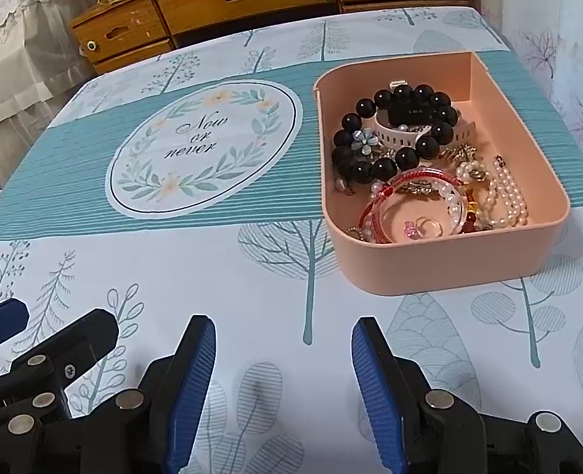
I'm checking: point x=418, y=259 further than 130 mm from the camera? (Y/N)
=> Y
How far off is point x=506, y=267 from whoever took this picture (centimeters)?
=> around 17.6 cm
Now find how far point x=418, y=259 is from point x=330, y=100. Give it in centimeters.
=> around 15.9 cm
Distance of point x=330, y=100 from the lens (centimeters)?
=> around 27.8 cm
